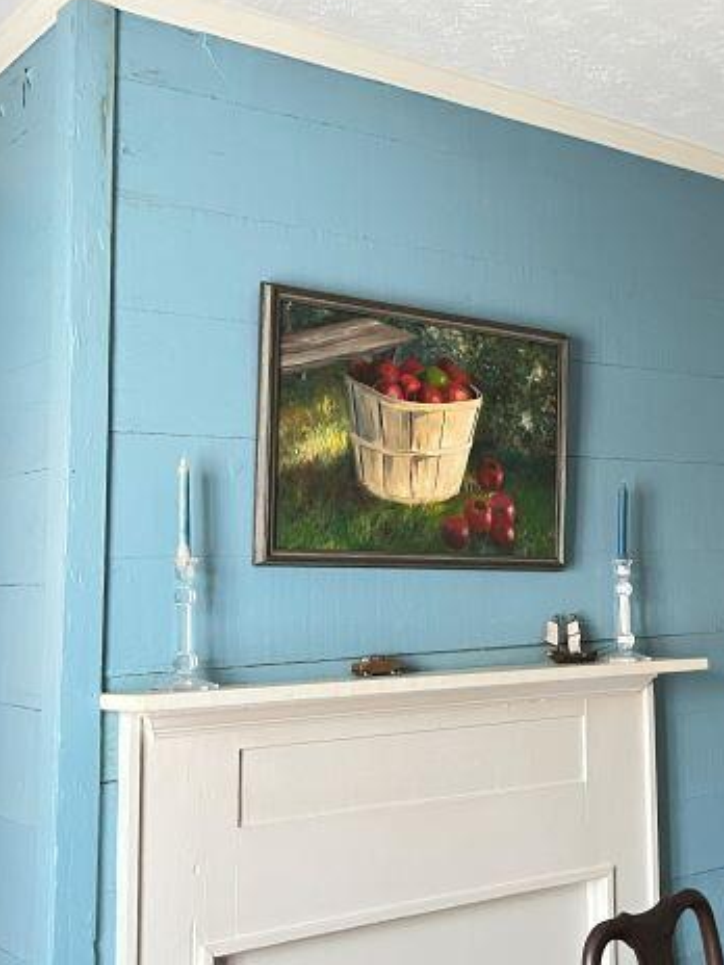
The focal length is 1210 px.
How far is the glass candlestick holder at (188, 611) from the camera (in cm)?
196.7
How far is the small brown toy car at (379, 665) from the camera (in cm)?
214.1
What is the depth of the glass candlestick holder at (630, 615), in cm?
255.7
